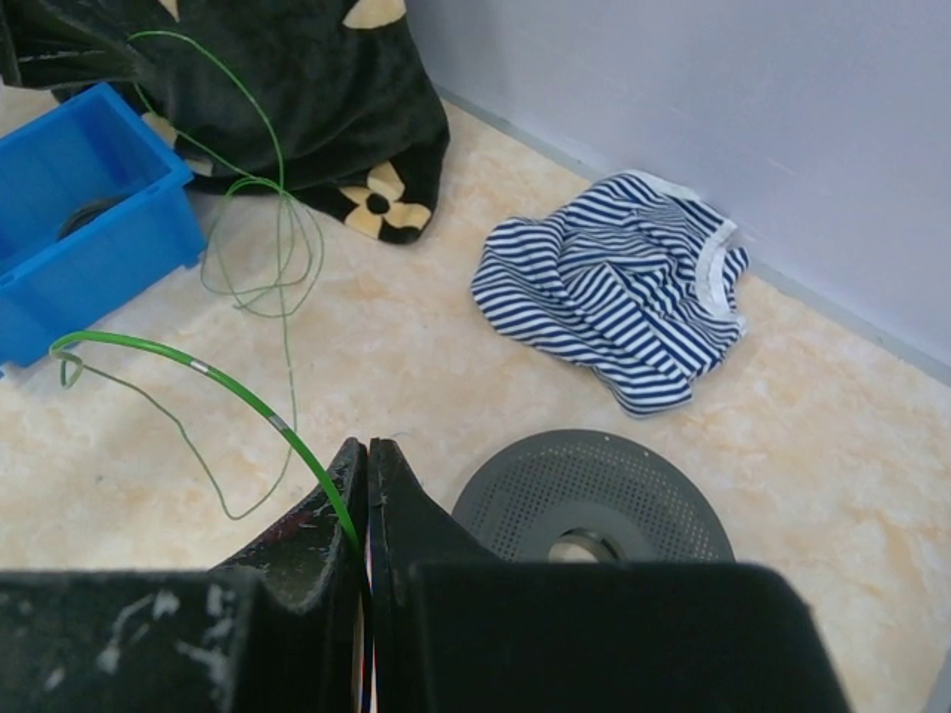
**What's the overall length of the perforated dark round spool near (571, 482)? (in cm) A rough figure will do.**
17 centimetres

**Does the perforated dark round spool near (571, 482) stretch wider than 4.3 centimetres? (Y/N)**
Y

